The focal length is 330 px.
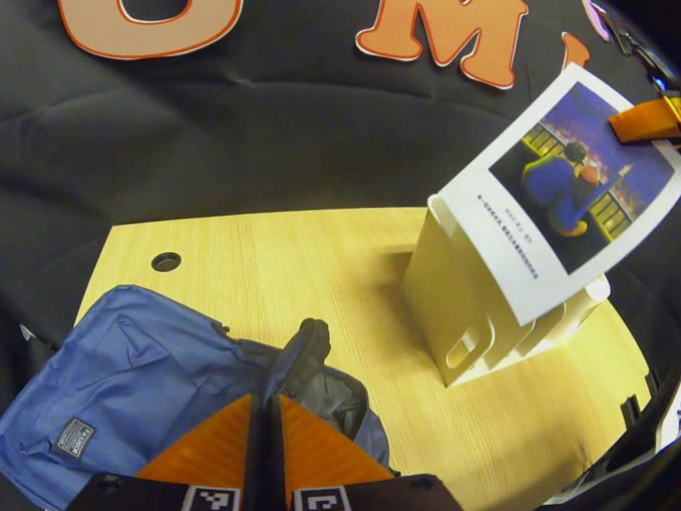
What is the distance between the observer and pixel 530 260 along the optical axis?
0.952 feet

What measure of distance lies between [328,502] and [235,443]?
4.9 cm

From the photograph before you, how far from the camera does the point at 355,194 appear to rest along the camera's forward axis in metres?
0.715

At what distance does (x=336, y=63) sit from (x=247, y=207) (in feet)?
1.247

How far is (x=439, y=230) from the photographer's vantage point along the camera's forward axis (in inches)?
17.27

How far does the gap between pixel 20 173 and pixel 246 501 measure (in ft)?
2.160

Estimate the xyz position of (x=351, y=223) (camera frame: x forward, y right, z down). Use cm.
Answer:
(70.2, 2.6, -7.9)

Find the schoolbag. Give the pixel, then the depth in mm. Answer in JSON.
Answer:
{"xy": [127, 384], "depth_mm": 237}

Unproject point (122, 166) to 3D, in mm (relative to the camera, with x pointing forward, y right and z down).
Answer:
(461, -378, -195)

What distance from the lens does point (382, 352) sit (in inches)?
17.38

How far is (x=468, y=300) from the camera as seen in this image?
1.247 feet

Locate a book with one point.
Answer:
(564, 194)

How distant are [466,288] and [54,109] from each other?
0.678 metres

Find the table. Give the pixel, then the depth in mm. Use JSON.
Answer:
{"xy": [267, 262], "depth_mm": 557}

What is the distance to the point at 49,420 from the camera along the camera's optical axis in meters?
0.165

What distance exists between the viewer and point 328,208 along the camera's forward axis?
2.391ft

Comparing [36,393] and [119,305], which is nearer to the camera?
[36,393]

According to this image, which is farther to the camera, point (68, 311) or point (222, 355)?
point (68, 311)

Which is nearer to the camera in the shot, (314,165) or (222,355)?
(222,355)

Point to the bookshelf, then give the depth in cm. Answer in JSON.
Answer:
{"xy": [476, 323], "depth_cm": 36.2}

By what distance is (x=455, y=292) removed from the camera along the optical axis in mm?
409
